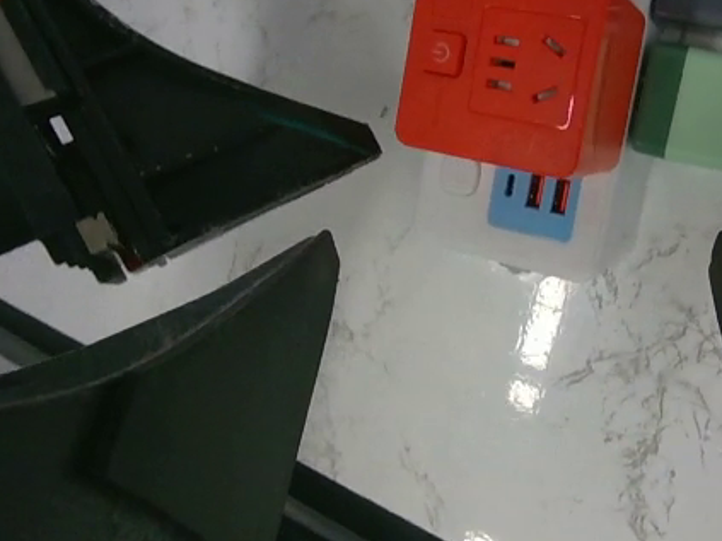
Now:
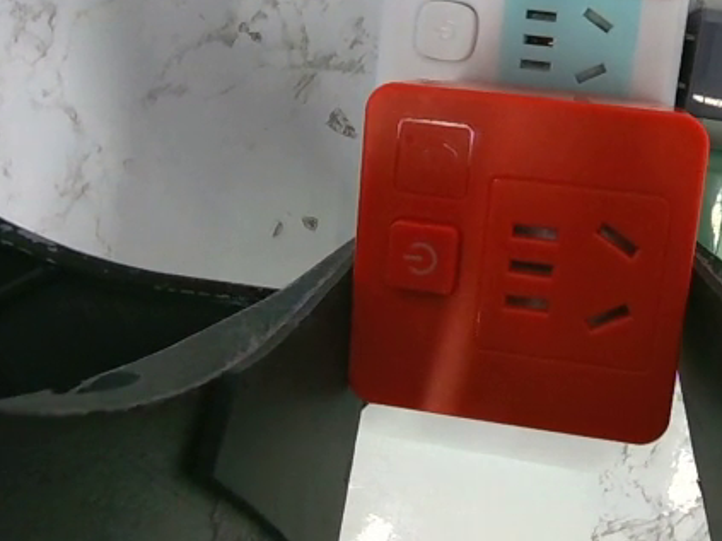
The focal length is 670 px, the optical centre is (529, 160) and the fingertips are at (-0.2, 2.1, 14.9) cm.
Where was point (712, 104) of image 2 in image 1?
[674, 10]
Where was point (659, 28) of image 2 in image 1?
out of view
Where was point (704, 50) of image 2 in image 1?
out of view
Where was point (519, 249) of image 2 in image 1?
[497, 51]
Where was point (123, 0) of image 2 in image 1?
out of view
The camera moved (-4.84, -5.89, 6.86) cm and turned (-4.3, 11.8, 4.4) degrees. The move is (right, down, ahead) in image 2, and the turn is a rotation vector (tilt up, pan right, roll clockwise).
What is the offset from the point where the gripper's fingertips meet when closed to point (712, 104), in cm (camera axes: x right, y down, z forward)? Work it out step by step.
Same point in image 1: (674, 10)
Lens distortion: small
Without the rotation = (674, 10) rotated by (4.3, -11.8, -4.4) degrees = (522, -46)
Shift in x = 522 - 712 = -190 px
Pixels from centre = 522 - 529 = -7 px
Depth = (focal length · move right - pixels from centre · move ahead) / shift = (670 · (-4.84) - (-7) · 6.86) / (-190) = (-3242.8 - (-48.02)) / (-190) = -3194.78 / (-190) = 16.8 cm
Right of the camera = (x - centre x) · depth / focal length = (712 - 529) · 16.8 / 670 = 4.6 cm
Down from the camera = (y - centre y) · depth / focal length = (104 - 160) · 16.8 / 670 = -1.4 cm
Offset = (right, down, depth) - fingertips = (4.6, -1.4, 16.8) - (-0.2, 2.1, 14.9) = (4.8, -3.5, 1.9) cm
Between the fingers? no
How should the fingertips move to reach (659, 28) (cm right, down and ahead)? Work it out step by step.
Same point in image 1: out of view, so can't triangulate
Depth ≈ 16.4 cm
Right of the camera = (x - centre x) · depth / focal length = (659 - 529) · 16.4 / 670 = 3.2 cm
Down from the camera = (y - centre y) · depth / focal length = (28 - 160) · 16.4 / 670 = -3.2 cm
Offset = (right, down, depth) - fingertips = (3.2, -3.2, 16.4) - (-0.2, 2.1, 14.9) = (3.4, -5.3, 1.5) cm
Between the fingers? no
